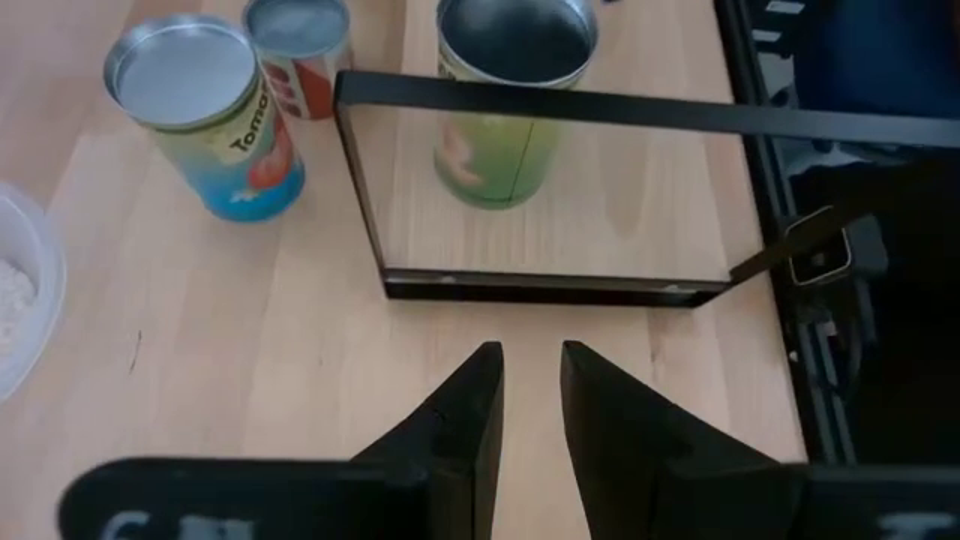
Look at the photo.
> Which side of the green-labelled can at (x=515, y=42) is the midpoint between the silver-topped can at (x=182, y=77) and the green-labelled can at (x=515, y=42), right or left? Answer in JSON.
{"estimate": "left"}
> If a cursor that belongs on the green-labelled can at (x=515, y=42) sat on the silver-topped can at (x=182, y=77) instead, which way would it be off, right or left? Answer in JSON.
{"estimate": "left"}
